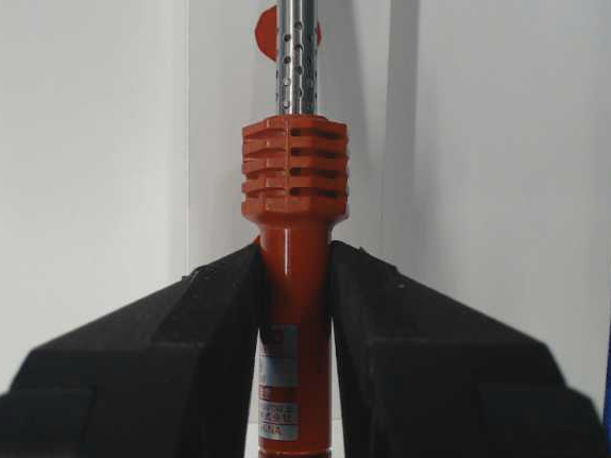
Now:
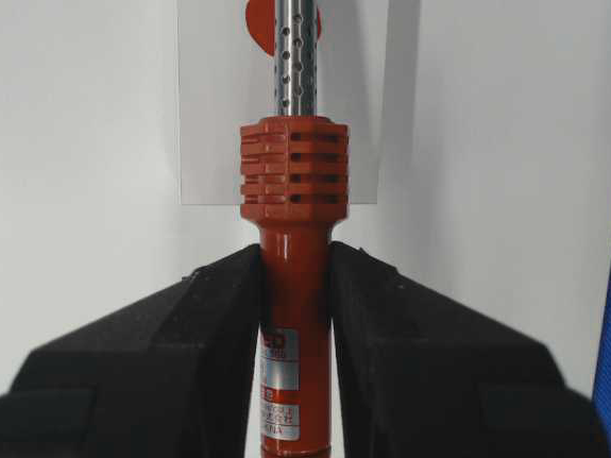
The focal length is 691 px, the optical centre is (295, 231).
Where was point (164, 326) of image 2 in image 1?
on the gripper
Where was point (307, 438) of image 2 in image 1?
moved
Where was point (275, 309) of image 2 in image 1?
moved
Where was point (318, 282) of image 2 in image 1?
moved
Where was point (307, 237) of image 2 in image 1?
moved
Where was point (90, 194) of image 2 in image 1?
hidden
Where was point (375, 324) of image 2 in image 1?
on the gripper
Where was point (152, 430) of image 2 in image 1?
on the gripper
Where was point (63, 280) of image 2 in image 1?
out of view
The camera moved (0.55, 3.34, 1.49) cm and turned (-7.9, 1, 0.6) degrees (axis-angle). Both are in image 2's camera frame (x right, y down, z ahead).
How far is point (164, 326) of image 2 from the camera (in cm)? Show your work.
Match in image 1: it moves with the camera, so can't triangulate
Estimated depth ≈ 9.5 cm
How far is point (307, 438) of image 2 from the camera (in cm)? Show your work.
Match in image 1: it moved, so can't triangulate
Estimated depth ≈ 15.2 cm
